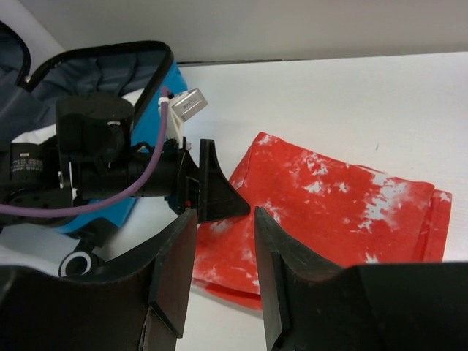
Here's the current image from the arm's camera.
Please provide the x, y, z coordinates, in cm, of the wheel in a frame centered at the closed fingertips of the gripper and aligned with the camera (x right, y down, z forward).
(-23.3, 11.0, 28.2)
